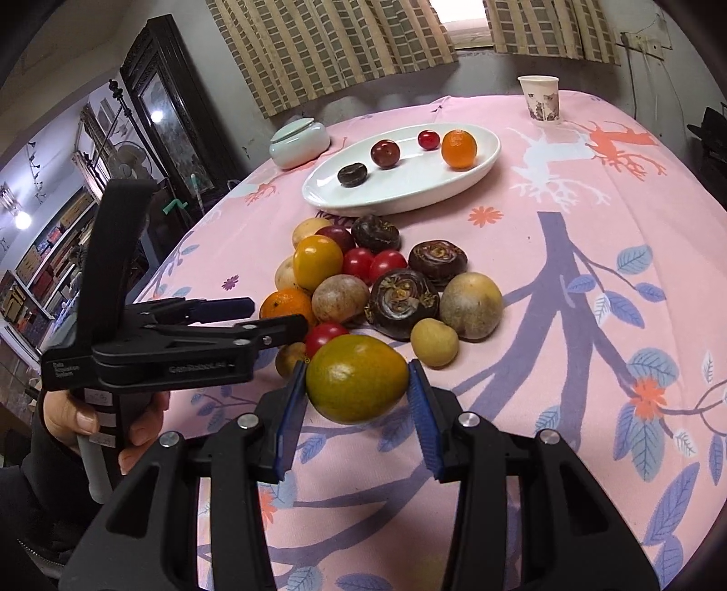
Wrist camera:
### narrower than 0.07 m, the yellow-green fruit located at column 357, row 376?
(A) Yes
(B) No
A

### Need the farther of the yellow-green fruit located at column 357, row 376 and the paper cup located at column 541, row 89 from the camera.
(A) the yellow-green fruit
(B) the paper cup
B

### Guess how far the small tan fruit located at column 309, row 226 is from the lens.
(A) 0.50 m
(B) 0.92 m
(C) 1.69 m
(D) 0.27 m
D

